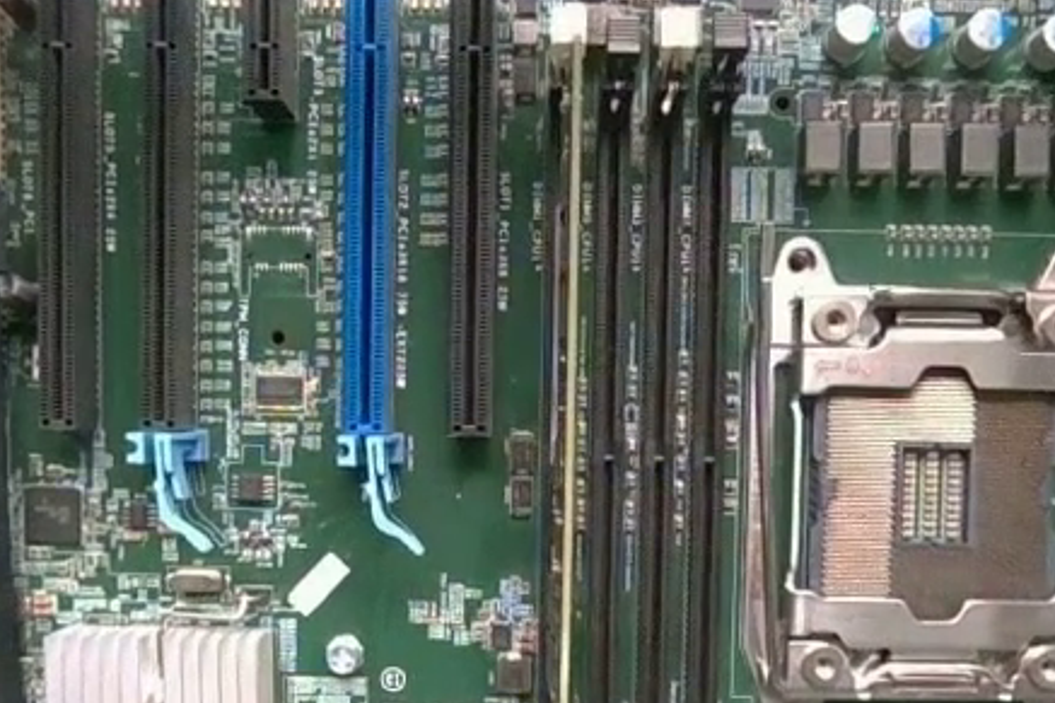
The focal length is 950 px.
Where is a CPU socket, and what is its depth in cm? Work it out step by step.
Position in the image: (935, 426)
Edge pixels: (928, 698), (932, 290)
Size in pixels = √((932 - 928)² + (698 - 290)²) = 408 px
Actual size ≈ 8.2 cm
Depth = focal length · actual size / size in pixels = 950 · 8.2 / 408 = 19.1 cm
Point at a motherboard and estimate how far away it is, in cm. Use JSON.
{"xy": [558, 310], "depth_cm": 19.2}
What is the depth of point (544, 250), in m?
0.192
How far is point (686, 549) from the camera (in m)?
0.193
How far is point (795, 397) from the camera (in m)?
0.189
